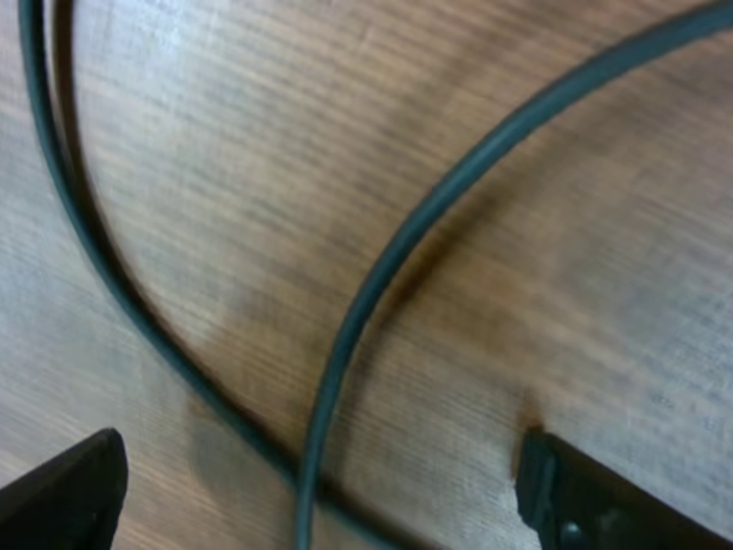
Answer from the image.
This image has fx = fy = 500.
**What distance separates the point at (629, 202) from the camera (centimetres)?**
Looks like 8.7cm.

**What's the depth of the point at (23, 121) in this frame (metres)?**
Depth: 0.095m.

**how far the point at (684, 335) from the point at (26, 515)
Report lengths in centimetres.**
They're about 10.8cm apart.

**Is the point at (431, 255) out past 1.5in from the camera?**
yes

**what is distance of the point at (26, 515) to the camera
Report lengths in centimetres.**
About 6.1cm from the camera.

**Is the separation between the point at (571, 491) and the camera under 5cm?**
no

